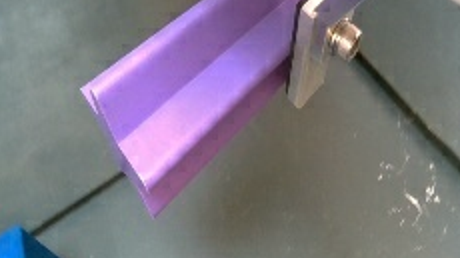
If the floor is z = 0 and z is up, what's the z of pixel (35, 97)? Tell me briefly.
Relative to the floor, the height of pixel (35, 97) is 2.1 inches.

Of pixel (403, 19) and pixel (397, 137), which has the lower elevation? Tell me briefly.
The one that's lower is pixel (397, 137).

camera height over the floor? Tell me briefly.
The lens's height over the floor is 8.3 inches.

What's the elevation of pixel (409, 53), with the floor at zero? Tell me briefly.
Relative to the floor, the height of pixel (409, 53) is 1.0 inches.

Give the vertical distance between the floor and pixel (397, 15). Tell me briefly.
Pixel (397, 15) is 1.4 inches above the floor.

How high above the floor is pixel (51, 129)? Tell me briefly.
Relative to the floor, the height of pixel (51, 129) is 1.6 inches.

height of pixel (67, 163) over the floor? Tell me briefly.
Measured up from the floor, pixel (67, 163) is at 1.0 inches.

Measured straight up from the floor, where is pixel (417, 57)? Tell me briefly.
Pixel (417, 57) is 1.1 inches above the floor.

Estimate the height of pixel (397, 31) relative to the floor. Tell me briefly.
Pixel (397, 31) is 1.2 inches above the floor.

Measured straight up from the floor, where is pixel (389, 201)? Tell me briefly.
Relative to the floor, the height of pixel (389, 201) is 0.0 inches.

